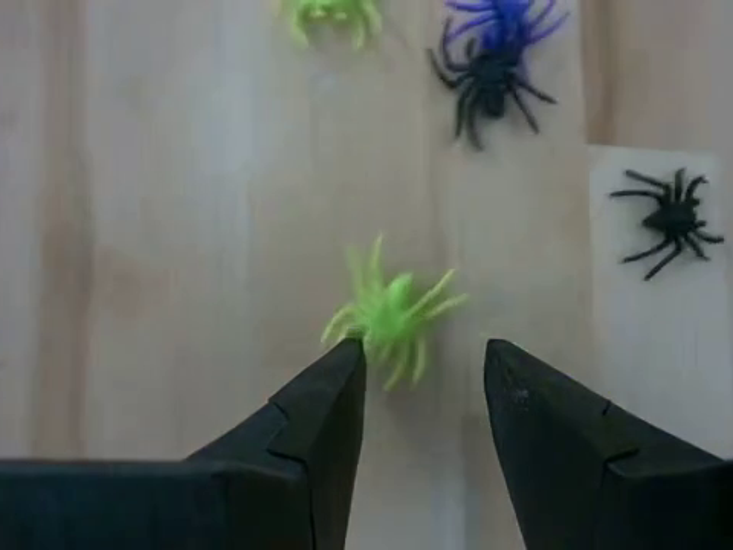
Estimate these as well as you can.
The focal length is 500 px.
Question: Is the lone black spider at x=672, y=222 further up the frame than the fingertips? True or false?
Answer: True.

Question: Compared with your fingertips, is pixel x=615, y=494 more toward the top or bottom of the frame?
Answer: Pixel x=615, y=494 is closer to the bottom edge than the fingertips.

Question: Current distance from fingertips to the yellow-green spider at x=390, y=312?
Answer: Around 1.7 centimeters to the yellow-green spider at x=390, y=312.

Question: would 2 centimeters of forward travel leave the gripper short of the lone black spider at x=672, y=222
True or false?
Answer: True

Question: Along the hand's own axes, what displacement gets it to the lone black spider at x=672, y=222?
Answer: It's 7.1 centimeters to the right, 2.3 centimeters up and 3.9 centimeters forward.

